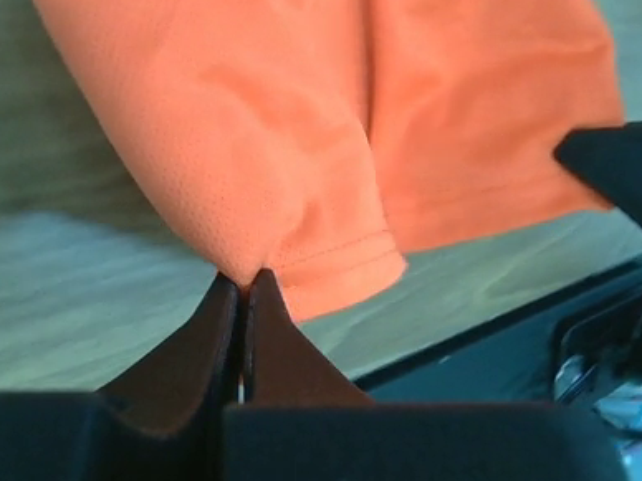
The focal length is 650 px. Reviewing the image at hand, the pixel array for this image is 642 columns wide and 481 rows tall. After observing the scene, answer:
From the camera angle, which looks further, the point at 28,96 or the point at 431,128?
the point at 431,128

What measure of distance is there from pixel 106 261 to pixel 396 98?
11.8 cm

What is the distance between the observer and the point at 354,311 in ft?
0.928

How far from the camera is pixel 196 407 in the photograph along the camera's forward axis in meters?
0.074

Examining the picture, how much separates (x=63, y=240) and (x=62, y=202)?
0.012m

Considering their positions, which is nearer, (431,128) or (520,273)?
(431,128)

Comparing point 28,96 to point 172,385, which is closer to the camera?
point 172,385

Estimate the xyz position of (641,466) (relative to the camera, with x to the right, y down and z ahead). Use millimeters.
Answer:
(263, 186, 562)

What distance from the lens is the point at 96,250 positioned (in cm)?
19.8

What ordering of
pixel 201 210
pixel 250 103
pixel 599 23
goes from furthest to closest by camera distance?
1. pixel 599 23
2. pixel 250 103
3. pixel 201 210

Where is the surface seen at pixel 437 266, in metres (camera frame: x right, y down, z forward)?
(0.054, 0.012, 0.311)

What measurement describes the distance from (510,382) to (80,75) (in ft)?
1.016

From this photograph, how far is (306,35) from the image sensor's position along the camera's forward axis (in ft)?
0.669

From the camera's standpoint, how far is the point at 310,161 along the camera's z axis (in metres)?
0.178

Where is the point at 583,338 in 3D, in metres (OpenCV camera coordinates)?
(0.159, 0.059, 0.408)

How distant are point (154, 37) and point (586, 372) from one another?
36.7cm

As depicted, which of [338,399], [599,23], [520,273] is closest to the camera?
[338,399]

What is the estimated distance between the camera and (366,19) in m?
0.232

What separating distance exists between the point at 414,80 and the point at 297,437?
0.726 feet

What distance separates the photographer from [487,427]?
0.033 m

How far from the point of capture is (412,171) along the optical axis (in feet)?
0.813

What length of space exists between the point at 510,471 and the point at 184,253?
0.642 feet

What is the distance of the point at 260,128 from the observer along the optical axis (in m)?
0.167
